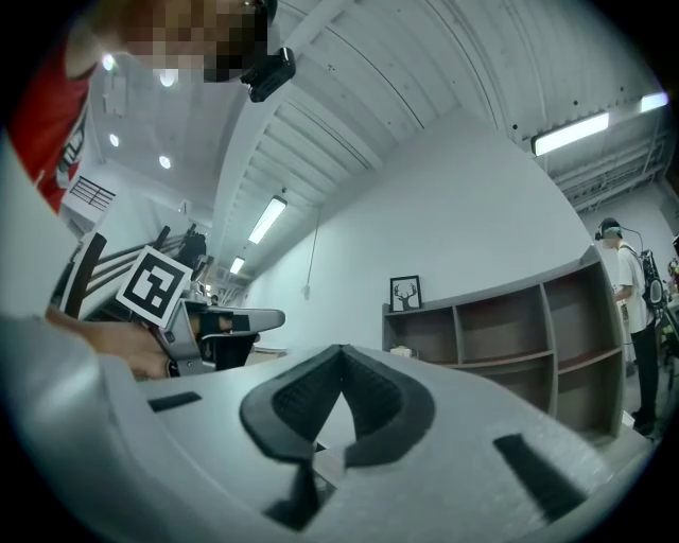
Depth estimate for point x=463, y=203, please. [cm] It's roughly 70.9 cm from the lens.
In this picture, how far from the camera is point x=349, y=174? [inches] Depth: 69.0 in.
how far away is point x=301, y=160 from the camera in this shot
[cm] Its depth is about 163.7 cm.
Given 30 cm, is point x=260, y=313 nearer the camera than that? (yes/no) Yes
